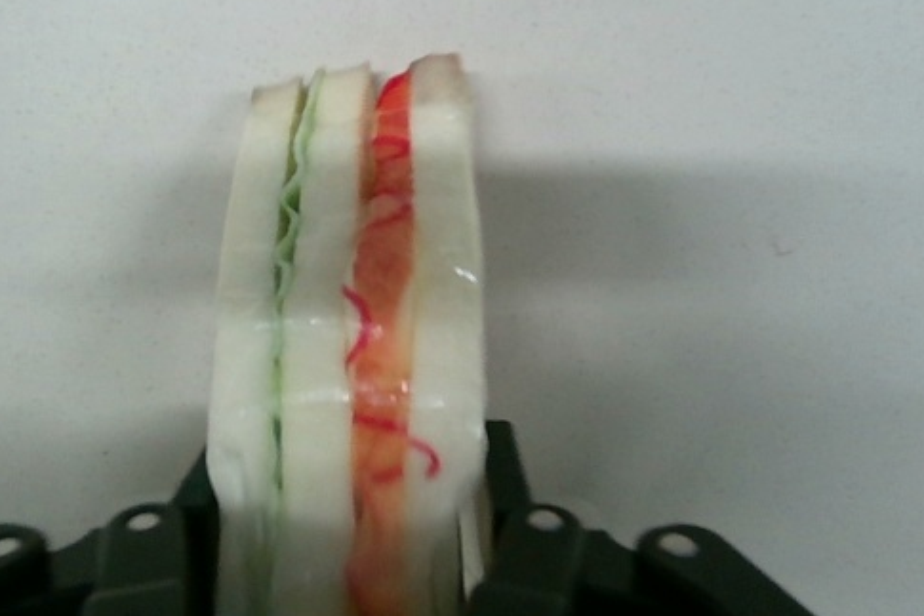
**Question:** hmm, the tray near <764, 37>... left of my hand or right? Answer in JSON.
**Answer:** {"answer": "right"}

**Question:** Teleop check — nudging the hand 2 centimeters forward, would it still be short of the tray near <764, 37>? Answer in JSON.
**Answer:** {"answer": true}

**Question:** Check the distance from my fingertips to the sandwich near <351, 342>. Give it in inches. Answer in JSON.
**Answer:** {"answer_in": 2}

